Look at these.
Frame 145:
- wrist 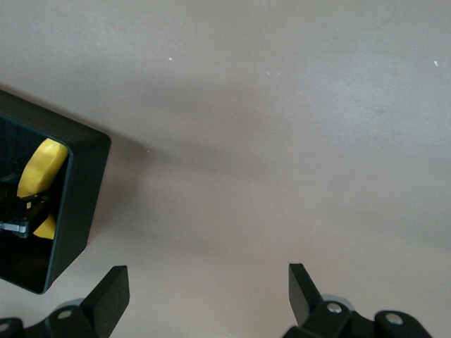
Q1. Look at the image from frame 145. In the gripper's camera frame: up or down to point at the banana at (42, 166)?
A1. Up, in its own frame.

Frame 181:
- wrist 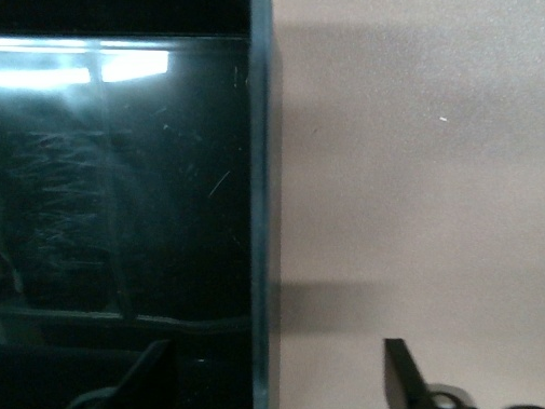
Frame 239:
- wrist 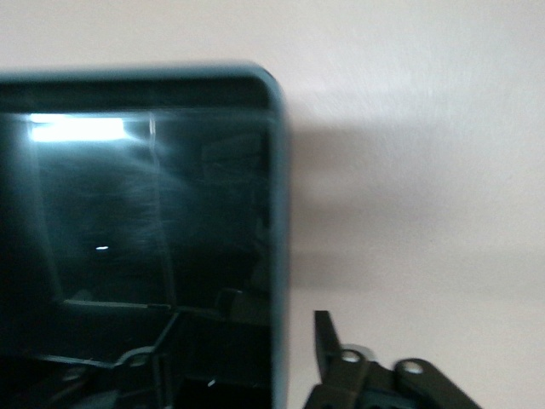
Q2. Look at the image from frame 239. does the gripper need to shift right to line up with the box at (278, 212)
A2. yes

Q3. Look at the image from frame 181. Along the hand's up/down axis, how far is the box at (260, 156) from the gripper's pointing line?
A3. About 0.08 m up.

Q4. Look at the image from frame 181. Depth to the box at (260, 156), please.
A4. It's roughly 0.09 m from the lens.

